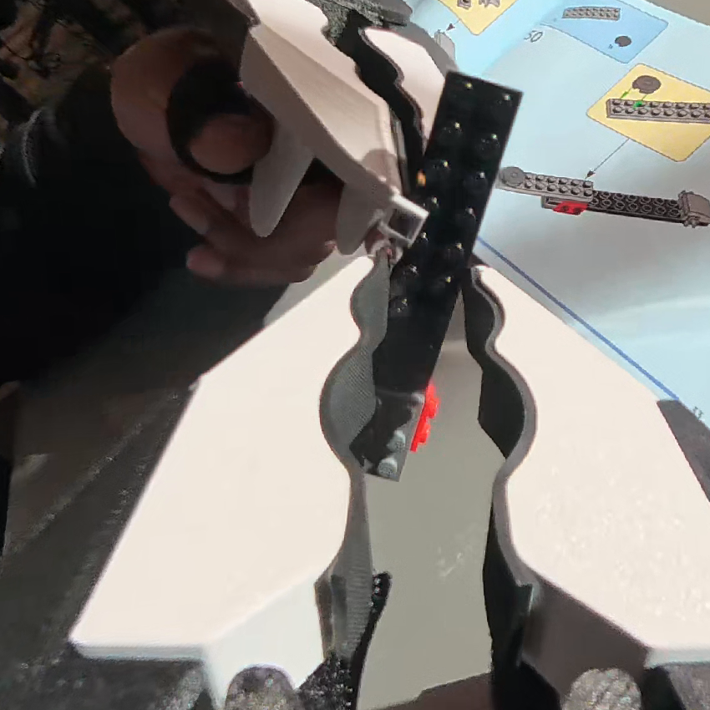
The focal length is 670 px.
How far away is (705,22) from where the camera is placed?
0.240 m

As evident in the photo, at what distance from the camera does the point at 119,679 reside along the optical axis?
2.57 inches

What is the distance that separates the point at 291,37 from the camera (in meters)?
0.169

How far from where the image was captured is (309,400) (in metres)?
0.095

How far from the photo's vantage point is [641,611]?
0.066 m

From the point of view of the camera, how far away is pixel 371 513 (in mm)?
220
